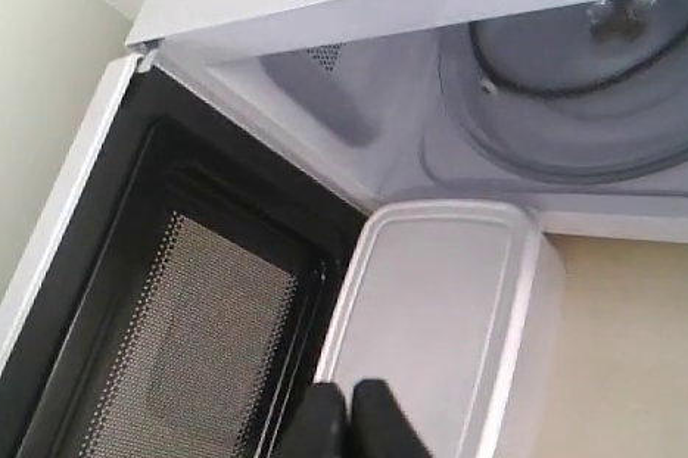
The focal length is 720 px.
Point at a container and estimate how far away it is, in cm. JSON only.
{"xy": [435, 329], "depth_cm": 44.1}
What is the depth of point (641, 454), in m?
0.393
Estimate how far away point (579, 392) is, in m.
0.429
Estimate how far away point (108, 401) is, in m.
0.401
